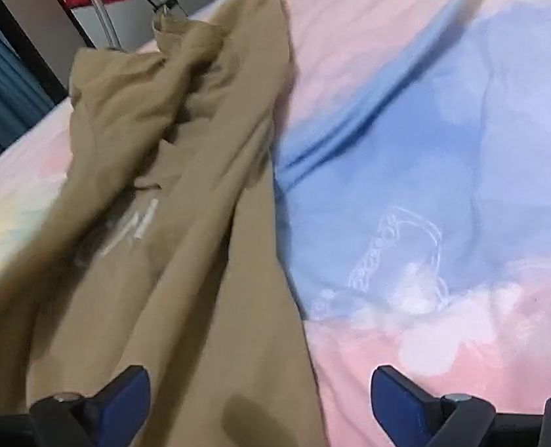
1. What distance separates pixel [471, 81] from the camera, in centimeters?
Approximately 28.0 cm.
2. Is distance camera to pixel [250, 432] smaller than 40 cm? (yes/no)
Yes.
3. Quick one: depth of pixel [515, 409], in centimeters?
Approximately 15.4 cm.
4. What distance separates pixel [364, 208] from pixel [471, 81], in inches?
Approximately 4.4 in.
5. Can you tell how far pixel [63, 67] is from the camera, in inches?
Approximately 42.2 in.
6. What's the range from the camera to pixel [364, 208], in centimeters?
Approximately 26.0 cm.
